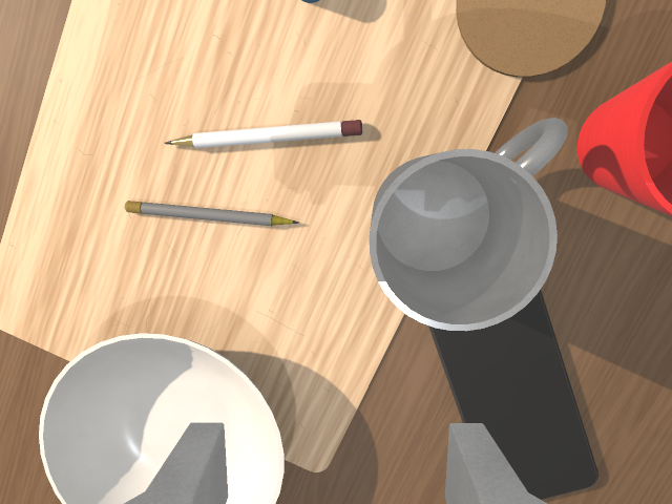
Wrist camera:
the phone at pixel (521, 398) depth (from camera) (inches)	13
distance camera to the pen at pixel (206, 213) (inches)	12
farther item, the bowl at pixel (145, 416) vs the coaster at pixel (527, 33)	bowl
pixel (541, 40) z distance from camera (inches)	11
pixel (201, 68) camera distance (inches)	12
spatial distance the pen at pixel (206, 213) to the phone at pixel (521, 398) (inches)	10
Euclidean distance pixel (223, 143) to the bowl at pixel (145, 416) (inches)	8
